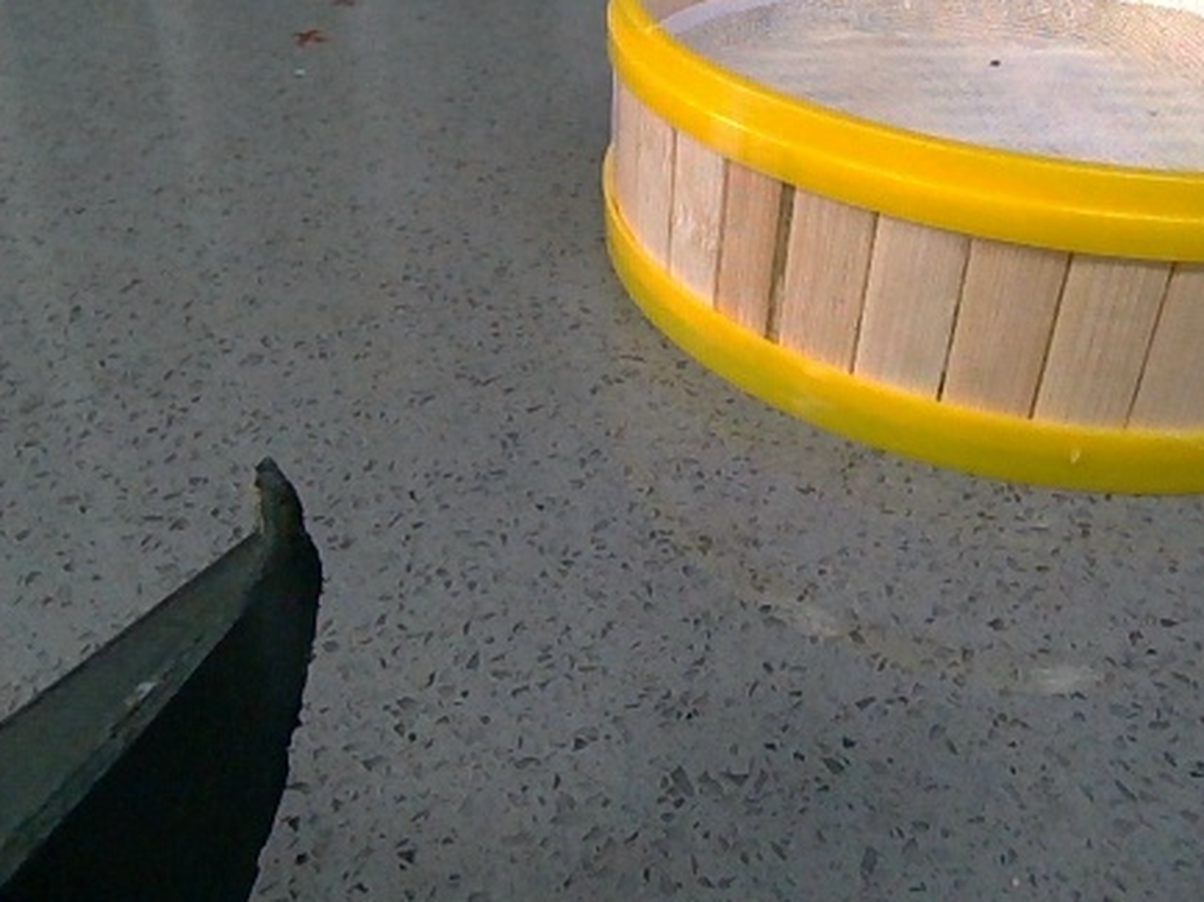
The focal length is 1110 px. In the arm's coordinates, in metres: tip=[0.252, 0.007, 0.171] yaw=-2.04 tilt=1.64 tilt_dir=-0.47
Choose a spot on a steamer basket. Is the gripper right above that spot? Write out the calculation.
Steamer basket: at (1055, 320)
Spot straight below the gripper: below the picture
Error right in the picture ≈ 0.063 m
Error up in the picture ≈ 0.098 m
Picture right, in the arm's axes = (cos(yaw), sin(yaw)) = (cos(-2.04), sin(-2.04)) = (-0.452, -0.892)
Picture up, in the arm's axes = (-sin(yaw), cos(yaw)) = (0.892, -0.452)
Move = error right × picture right + error up × picture up = 0.063 × (-0.452, -0.892) + 0.098 × (0.892, -0.452) = (0.059, -0.100) m
Goal = tip + move = (0.252, 0.007) + (0.059, -0.100) = (0.311, -0.093) m
Length of the move = √(0.059² + (-0.100)²) = 0.116 m
Lined up (within 0.02 m)? 0.116 ≥ 0.02, so no
